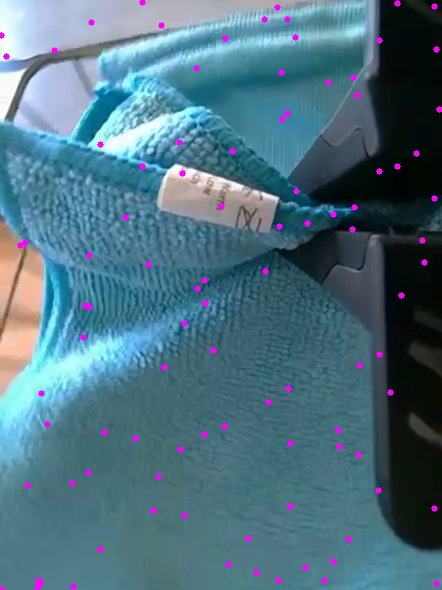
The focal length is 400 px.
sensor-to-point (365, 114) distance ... 5.8 centimetres
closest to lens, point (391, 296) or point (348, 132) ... point (391, 296)
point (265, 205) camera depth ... 8.3 centimetres
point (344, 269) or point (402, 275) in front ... point (402, 275)
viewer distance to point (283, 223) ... 8.3 centimetres
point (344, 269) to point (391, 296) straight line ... 3.2 centimetres
